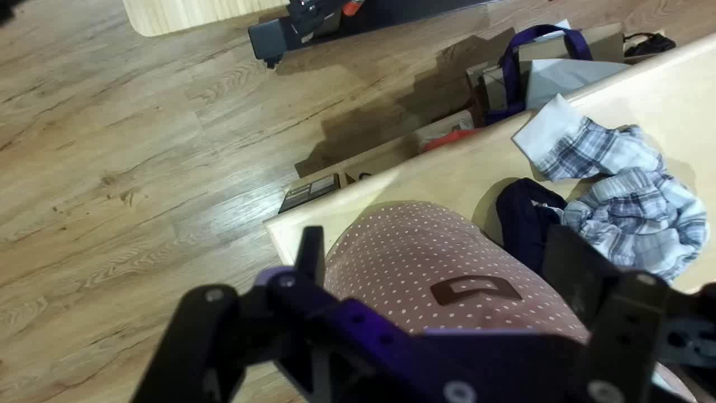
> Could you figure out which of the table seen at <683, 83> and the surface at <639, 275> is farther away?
the table seen at <683, 83>
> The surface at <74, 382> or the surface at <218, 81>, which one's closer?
the surface at <218, 81>
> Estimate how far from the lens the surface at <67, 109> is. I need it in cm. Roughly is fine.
around 112 centimeters
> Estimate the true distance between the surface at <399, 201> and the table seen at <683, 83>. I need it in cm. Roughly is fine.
around 57 centimeters
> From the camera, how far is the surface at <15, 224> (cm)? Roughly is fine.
around 118 centimeters
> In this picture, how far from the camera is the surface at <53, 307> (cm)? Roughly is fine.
around 125 centimeters
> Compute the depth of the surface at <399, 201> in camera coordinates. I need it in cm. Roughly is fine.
around 77 centimeters
